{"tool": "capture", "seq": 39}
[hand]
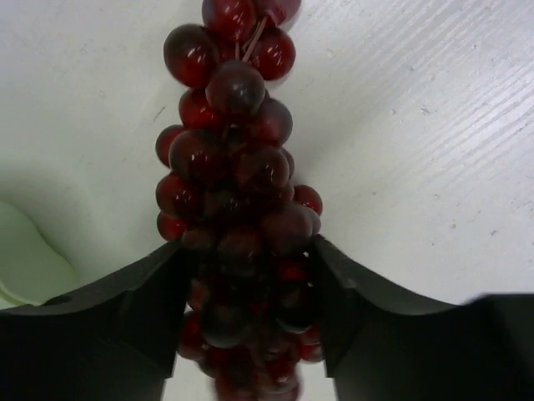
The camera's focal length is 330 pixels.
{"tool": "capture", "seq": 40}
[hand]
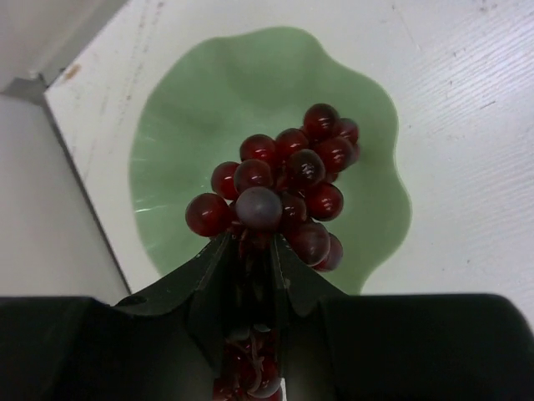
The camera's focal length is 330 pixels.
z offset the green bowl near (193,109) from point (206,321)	7 inches
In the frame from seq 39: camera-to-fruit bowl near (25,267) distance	7 inches
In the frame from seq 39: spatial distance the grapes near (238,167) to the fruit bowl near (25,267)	6 inches
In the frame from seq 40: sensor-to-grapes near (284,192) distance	6 inches
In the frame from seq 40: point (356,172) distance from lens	10 inches
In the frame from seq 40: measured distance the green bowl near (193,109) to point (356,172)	6 inches
